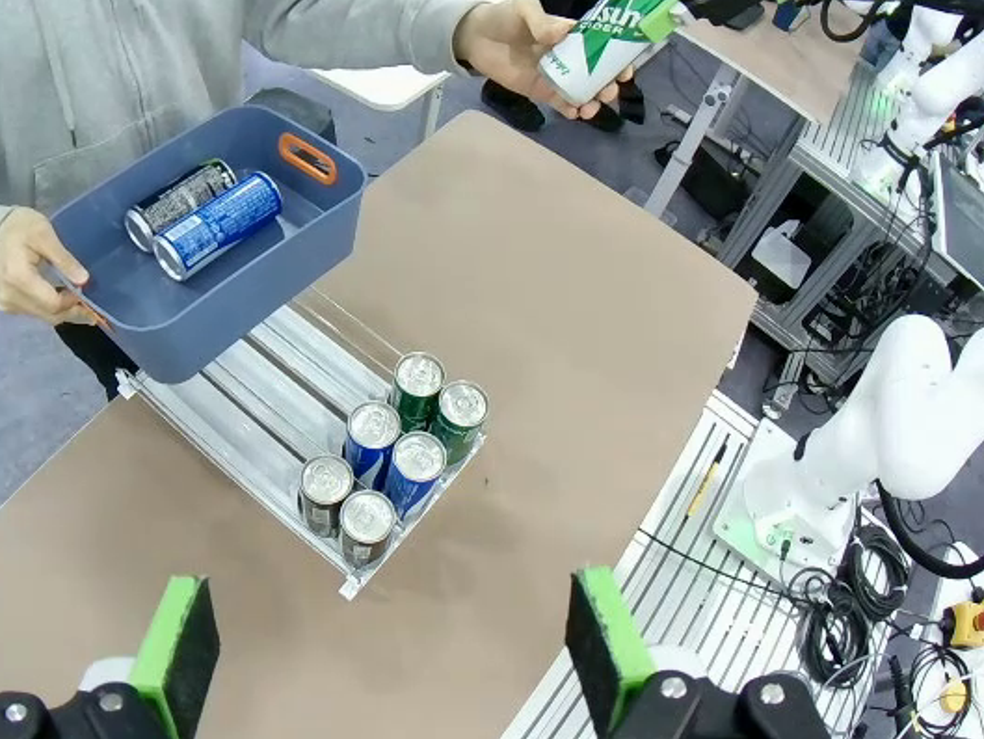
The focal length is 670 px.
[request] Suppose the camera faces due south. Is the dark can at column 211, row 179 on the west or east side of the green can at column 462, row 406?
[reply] east
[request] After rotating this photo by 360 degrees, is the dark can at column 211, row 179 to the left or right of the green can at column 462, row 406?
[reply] left
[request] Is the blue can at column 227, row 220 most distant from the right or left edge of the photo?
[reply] right
